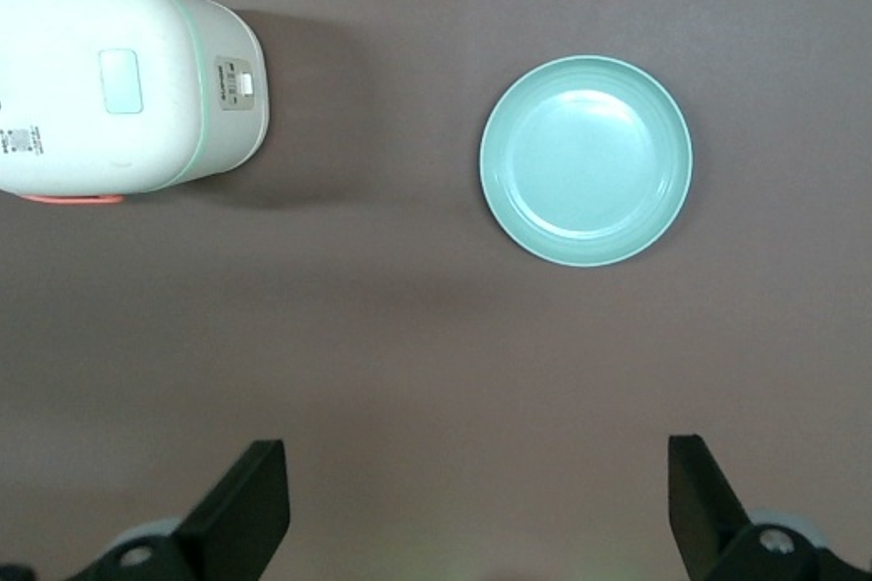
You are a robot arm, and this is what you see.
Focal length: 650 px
The gap between the jaw tips and the button at pixel (121, 82) is about 0.42 m.
